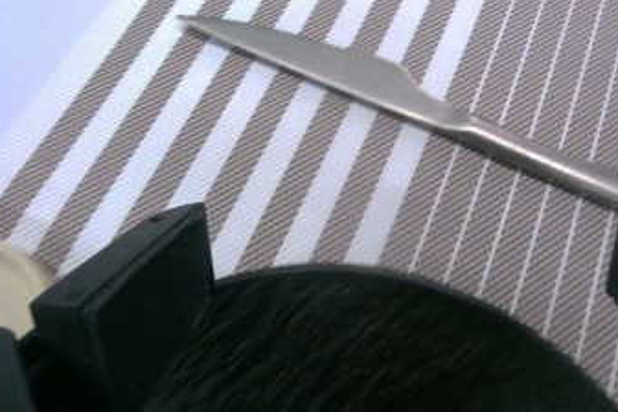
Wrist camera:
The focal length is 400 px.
Prompt: How much length does the thin blade at [361, 76] have? Measure in m. Number only.
Response: 0.109

Prompt: From this vantage point, how far off is the striped placemat at [602, 59]? Measure in m. Number only.
Response: 0.172

